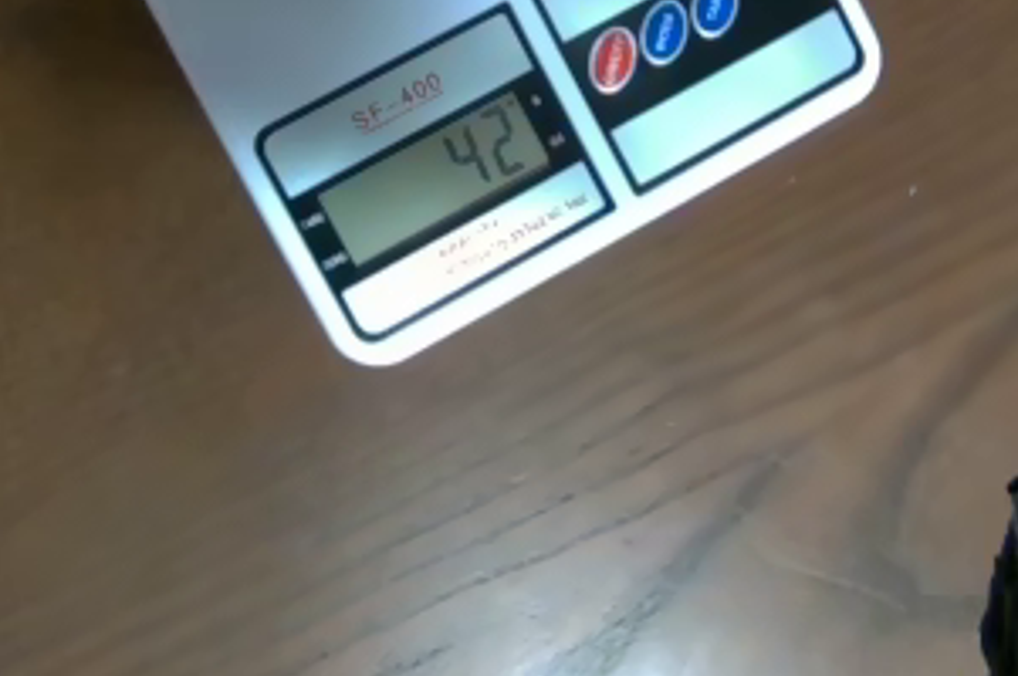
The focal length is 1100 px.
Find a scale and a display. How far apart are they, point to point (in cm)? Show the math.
Scale: pixel (505, 5), depth ≈ 25.9 cm
Display: pixel (481, 153), depth ≈ 25.7 cm
Offset across the image ≈ 3.5 cm
Depth offset = 25.9 - 25.7 = 0.2 cm
Distance = sqrt(offset across the image^2 + depth offset^2) = sqrt(3.5^2 + 0.2^2) = 3.5 cm
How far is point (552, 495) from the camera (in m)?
0.267
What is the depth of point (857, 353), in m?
0.277
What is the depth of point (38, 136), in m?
0.267
